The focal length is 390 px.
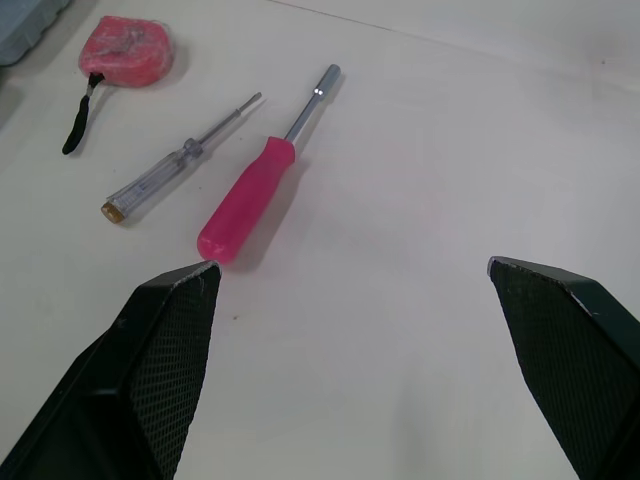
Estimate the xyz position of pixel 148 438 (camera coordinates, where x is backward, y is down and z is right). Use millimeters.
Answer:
(-60, 31, -28)

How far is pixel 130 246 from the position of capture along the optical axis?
8.49 inches

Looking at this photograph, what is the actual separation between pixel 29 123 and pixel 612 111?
410 mm

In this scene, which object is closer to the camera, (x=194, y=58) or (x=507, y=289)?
(x=507, y=289)

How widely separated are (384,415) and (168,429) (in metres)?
0.123

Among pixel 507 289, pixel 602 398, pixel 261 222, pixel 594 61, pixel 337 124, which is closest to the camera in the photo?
pixel 602 398

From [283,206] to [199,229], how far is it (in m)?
0.050

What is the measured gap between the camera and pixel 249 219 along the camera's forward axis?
8.38 inches

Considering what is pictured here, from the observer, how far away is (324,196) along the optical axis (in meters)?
0.235

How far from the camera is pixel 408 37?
314 mm

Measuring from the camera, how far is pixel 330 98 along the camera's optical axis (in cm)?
27.6

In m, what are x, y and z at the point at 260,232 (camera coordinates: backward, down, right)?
(-0.221, -0.006, -0.036)

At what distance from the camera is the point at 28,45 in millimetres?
287

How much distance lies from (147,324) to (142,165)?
208 millimetres

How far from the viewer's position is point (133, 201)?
0.736ft

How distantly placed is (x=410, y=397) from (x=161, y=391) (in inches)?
5.08

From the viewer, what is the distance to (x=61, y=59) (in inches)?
11.27

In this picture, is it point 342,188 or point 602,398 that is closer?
point 602,398

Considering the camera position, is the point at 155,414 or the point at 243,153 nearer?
the point at 155,414

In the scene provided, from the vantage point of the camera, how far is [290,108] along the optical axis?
26.9cm

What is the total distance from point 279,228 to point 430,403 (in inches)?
4.70

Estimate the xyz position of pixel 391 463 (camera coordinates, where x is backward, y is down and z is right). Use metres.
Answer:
(-0.161, 0.091, 0.028)

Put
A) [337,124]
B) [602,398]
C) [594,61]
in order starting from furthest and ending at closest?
1. [594,61]
2. [337,124]
3. [602,398]
